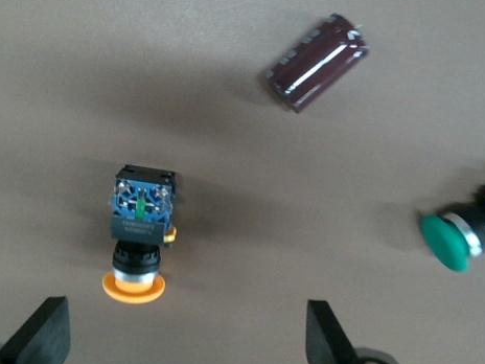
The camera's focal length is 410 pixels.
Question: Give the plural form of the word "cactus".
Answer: Cacti or cactuses

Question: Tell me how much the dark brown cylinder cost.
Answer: I can't tell the cylinder's price from a photo.

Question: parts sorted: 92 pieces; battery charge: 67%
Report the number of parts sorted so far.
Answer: 92 pieces

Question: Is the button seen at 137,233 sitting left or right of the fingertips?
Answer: The button seen at 137,233? left.

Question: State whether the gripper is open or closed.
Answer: It's open.

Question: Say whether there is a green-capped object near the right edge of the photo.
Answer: Yes, there is.

